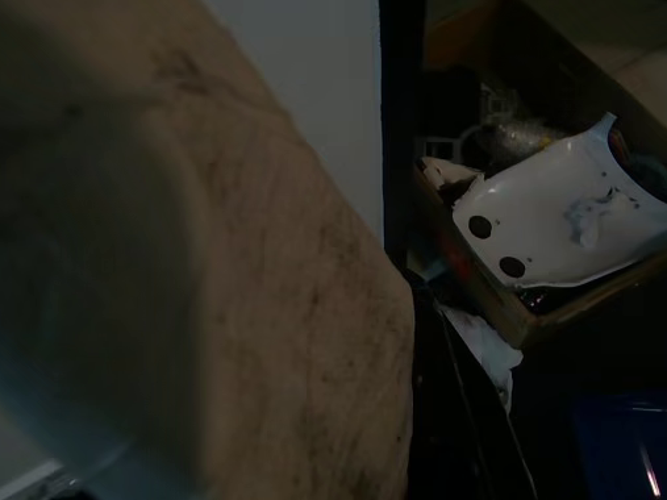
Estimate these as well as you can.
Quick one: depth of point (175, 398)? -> 7cm.
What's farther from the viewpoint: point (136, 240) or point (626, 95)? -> Point (626, 95).
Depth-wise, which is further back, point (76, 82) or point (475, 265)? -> Point (475, 265).
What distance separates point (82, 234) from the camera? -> 6cm.
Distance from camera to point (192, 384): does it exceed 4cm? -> Yes.
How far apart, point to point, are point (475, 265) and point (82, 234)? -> 68cm.
